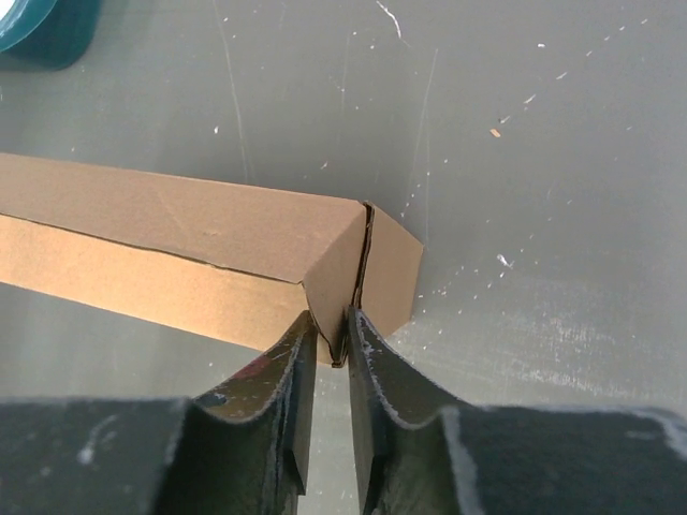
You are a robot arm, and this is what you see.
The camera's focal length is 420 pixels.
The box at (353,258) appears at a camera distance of 16.9 cm.
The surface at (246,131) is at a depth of 37.5 cm.
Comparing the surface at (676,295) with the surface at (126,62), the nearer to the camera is the surface at (676,295).
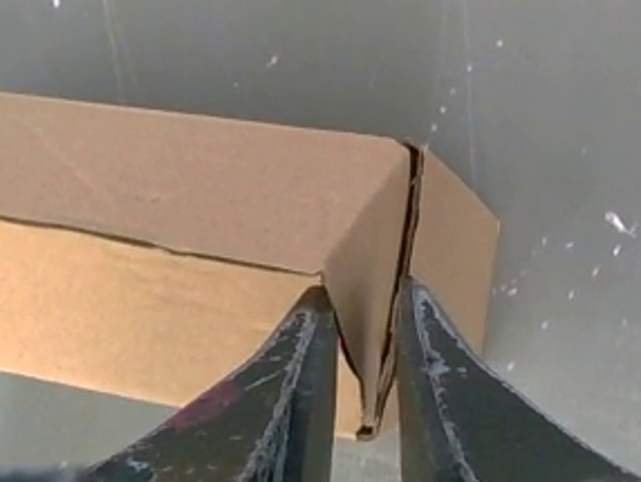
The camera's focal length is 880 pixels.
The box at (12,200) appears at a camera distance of 19.4 cm.
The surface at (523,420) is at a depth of 9.0 cm.
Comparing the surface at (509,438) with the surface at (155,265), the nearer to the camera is the surface at (509,438).
